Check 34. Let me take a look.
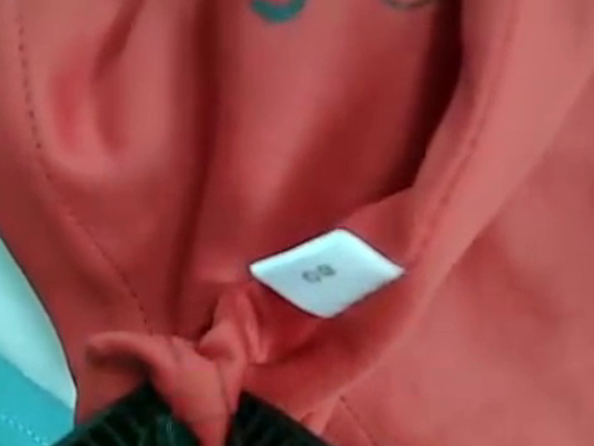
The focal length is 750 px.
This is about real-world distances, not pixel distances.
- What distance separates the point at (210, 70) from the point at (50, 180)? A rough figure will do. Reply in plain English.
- The direct distance between the point at (210, 70) and the point at (50, 180) works out to 3 cm.
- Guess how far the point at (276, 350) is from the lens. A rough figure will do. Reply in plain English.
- From the viewpoint of this photo, the point at (276, 350) is 14 cm away.
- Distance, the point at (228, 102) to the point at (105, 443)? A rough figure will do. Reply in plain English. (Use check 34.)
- The Euclidean distance from the point at (228, 102) to the point at (105, 443) measures 6 cm.
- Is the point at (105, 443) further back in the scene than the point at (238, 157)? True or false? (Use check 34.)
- false
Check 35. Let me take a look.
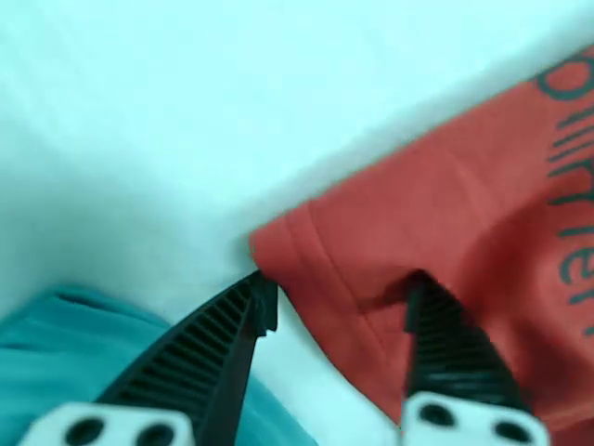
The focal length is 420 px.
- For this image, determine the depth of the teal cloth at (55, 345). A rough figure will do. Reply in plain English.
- The z-distance from the camera to the teal cloth at (55, 345) is 12 cm.
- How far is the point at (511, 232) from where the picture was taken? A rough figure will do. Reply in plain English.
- Measured from the camera, the point at (511, 232) is 12 cm away.
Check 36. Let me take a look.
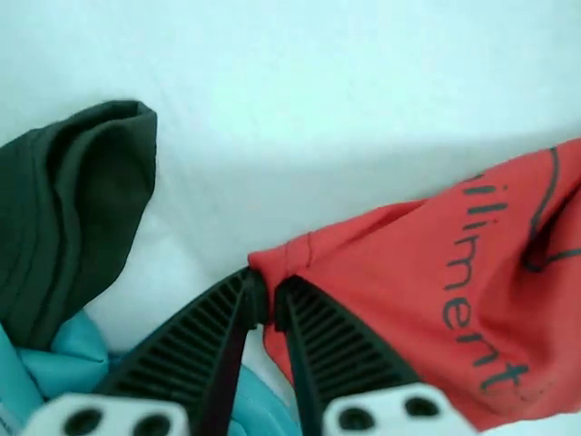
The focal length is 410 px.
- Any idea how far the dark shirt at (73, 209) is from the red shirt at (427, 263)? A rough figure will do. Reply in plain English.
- Taking depth into account, the dark shirt at (73, 209) and the red shirt at (427, 263) are 13 cm apart.
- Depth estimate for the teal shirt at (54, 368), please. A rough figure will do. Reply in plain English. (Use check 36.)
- The distance from the camera to the teal shirt at (54, 368) is 17 cm.
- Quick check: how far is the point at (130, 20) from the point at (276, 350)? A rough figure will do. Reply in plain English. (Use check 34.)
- A string stretched from the point at (130, 20) to the point at (276, 350) would measure 6 cm.
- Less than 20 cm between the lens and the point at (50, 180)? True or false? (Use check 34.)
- true
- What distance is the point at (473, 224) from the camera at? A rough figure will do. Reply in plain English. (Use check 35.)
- The point at (473, 224) sits 12 cm from the camera.
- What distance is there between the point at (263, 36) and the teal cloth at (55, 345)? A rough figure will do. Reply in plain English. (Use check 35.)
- The actual distance between the point at (263, 36) and the teal cloth at (55, 345) is close to 10 cm.
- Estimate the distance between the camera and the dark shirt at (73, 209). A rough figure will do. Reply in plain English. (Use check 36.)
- The scene depth at the dark shirt at (73, 209) is 15 cm.
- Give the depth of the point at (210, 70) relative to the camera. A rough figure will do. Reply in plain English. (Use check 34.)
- Measured from the camera, the point at (210, 70) is 13 cm away.
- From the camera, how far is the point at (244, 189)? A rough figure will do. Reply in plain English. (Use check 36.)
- The point at (244, 189) appears at a camera distance of 17 cm.
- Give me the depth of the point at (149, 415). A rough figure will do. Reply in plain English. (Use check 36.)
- The distance between the lens and the point at (149, 415) is 7 cm.
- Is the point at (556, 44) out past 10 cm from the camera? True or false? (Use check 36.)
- true
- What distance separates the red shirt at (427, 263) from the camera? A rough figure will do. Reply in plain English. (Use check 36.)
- Along the camera's viewing axis, the red shirt at (427, 263) is 16 cm out.
